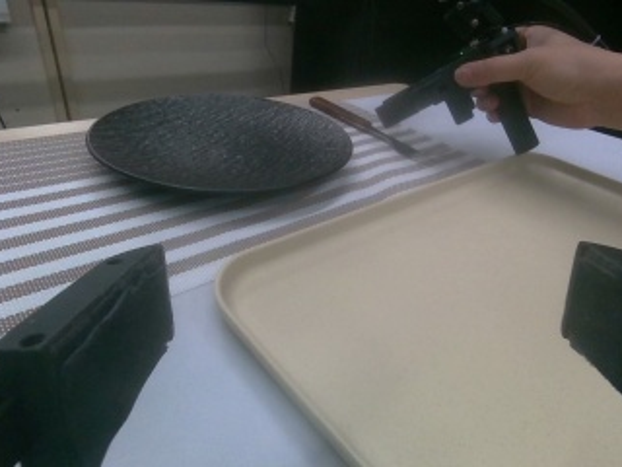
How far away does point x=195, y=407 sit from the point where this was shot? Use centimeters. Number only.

16.9

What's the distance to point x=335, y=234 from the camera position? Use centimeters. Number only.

27.4

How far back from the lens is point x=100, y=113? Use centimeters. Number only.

141.7

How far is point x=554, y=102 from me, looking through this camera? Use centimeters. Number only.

35.7

